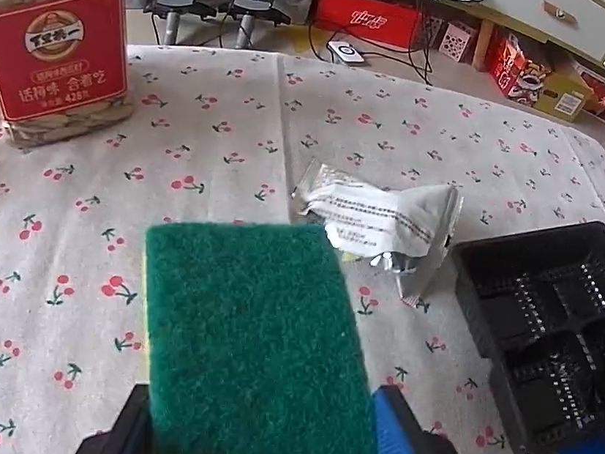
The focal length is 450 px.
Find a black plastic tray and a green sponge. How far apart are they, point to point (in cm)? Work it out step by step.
Black plastic tray: pixel (540, 299), depth ≈ 22.6 cm
Green sponge: pixel (260, 405), depth ≈ 10.7 cm
Gap across the image ≈ 16.2 cm
Depth gap = 22.6 − 10.7 = 11.9 cm
Total distance = √(gap across the image² + depth gap²) = √(16.2² + 11.9²) = 20.1 cm
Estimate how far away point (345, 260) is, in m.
0.244
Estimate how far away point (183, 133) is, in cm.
27.3
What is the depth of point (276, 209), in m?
0.249
